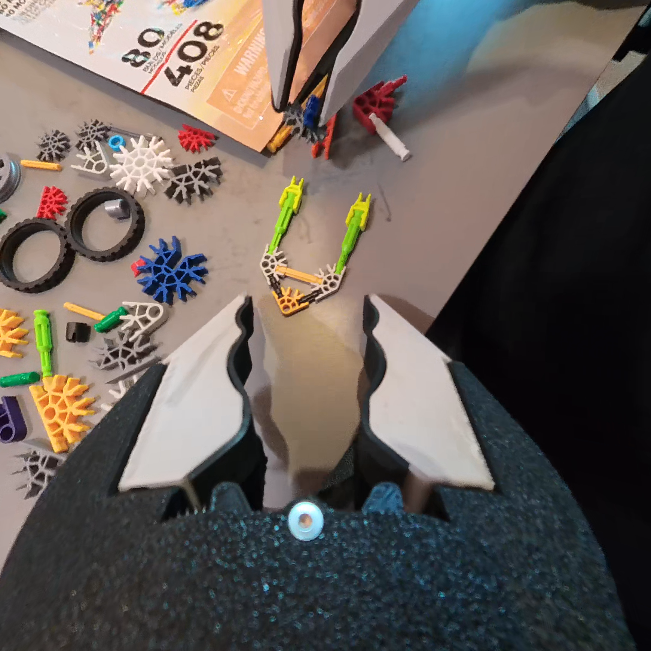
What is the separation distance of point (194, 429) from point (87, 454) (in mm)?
22

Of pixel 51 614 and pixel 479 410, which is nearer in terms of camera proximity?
pixel 51 614

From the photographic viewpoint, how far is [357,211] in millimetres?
162

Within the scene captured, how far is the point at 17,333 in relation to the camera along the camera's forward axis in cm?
15.6

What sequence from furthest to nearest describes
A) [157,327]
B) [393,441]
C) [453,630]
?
[157,327] → [393,441] → [453,630]

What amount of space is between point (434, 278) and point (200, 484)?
0.140 meters

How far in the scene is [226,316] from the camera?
11.3 centimetres

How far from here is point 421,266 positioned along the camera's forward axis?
160 millimetres

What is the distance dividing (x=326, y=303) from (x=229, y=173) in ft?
0.327

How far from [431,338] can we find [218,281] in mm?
122

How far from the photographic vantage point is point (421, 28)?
7.60 inches

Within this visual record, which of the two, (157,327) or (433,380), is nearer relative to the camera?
(433,380)

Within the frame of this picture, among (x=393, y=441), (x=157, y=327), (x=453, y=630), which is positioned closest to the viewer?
(x=453, y=630)

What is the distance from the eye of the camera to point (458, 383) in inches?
3.39

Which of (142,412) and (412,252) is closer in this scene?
(142,412)

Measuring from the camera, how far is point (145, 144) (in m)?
0.180

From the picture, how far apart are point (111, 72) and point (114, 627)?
0.869 feet

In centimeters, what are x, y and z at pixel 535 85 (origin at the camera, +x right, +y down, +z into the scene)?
(12.1, -13.8, 18.1)

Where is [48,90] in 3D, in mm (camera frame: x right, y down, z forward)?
(-187, -159, 197)

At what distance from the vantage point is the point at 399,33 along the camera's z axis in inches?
7.61

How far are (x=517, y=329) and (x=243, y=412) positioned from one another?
5.95 inches

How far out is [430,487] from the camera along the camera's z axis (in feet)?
0.202

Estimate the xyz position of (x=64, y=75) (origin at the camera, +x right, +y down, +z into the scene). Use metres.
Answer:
(-0.178, -0.170, 0.199)
